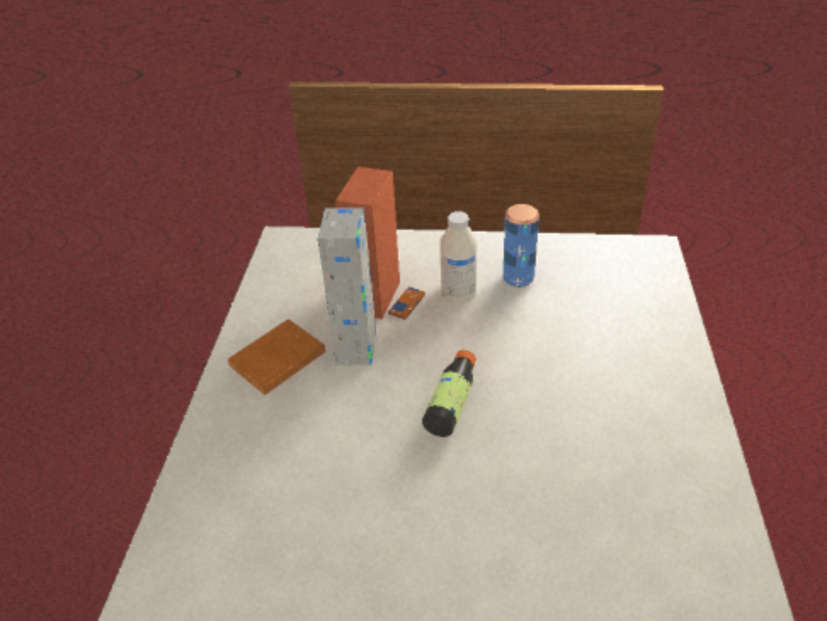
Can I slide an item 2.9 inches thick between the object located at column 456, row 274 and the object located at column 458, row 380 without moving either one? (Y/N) Y.
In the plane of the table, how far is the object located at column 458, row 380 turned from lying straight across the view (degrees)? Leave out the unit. 70
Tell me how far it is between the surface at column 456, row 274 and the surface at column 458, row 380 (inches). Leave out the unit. 8.0
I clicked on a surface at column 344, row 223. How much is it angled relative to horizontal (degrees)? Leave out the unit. 0
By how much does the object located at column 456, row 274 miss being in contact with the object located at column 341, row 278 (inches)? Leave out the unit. 5.1
